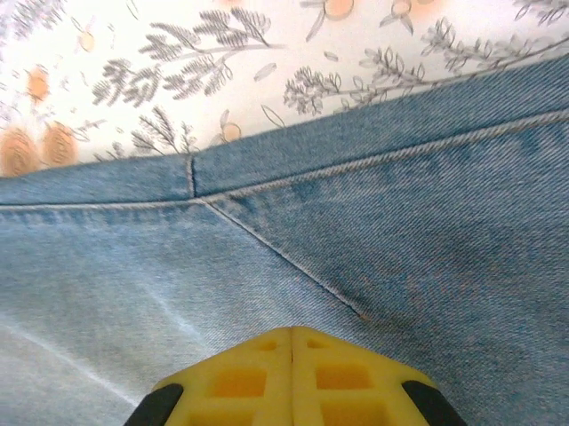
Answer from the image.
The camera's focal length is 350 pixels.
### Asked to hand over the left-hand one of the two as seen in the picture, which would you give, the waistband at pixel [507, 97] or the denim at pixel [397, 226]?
the denim

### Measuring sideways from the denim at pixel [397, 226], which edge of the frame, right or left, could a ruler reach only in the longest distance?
left

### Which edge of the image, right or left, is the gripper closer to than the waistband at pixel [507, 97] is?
left

